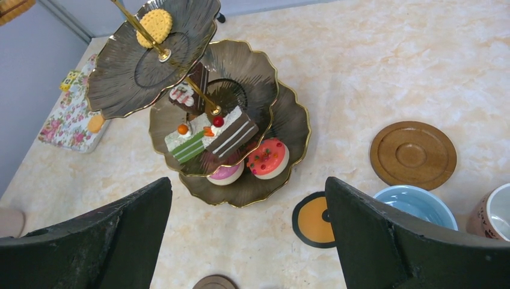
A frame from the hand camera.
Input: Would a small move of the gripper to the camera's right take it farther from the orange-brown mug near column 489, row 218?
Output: no
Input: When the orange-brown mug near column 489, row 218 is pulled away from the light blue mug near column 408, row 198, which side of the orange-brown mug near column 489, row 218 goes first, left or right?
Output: right
